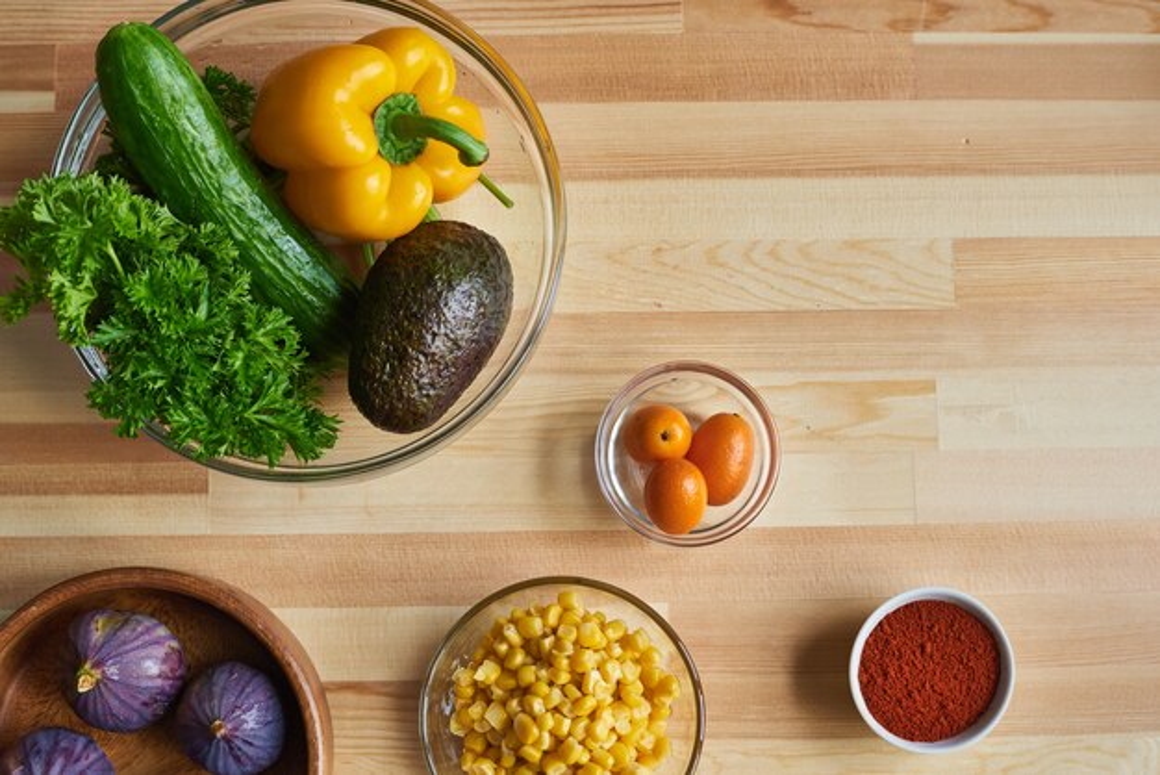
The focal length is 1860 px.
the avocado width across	6.4 cm
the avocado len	9.9 cm
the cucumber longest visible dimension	17.6 cm
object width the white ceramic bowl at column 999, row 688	8.1 cm
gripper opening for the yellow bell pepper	9.4 cm
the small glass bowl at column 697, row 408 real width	9.3 cm
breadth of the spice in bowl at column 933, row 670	8.1 cm
